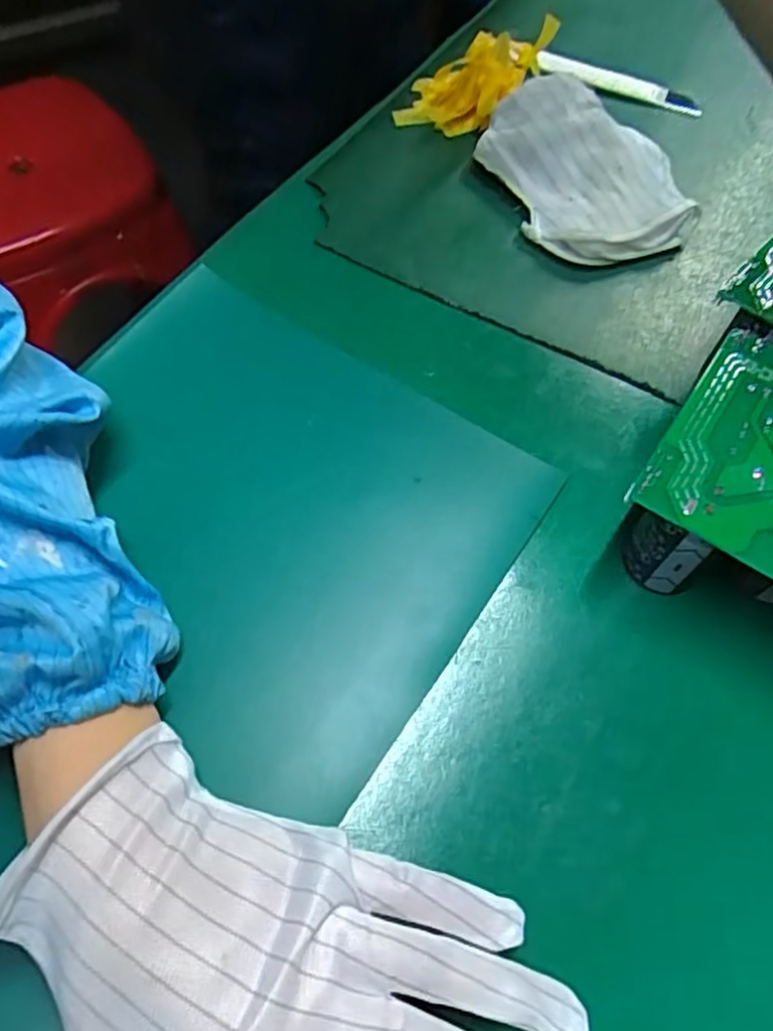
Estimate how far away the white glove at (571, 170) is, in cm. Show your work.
Edge pixels: (498, 104), (671, 251)
True span ≈ 13.5 cm
Apparent span = √((671 - 498)² + (251 - 104)²) = 227 px
Focal length ≈ 690 px
Depth = focal length × true span / apparent span = 690 × 13.5 / 227 = 41.0 cm
